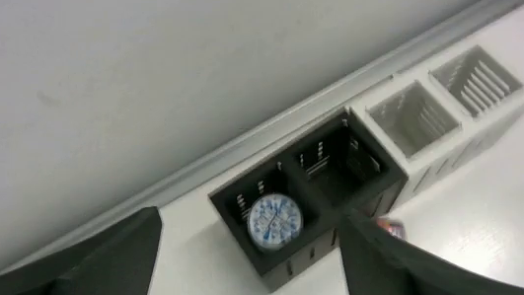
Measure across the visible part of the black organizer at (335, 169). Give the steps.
Real size: about 18.7 cm
Edge pixels: (239, 244), (383, 148)
Size in pixels = sqrt((383 - 239)^2 + (244 - 148)^2) = 173 px
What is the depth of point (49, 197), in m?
0.533
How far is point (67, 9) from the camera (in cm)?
35.5
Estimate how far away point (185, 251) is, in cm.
53.3
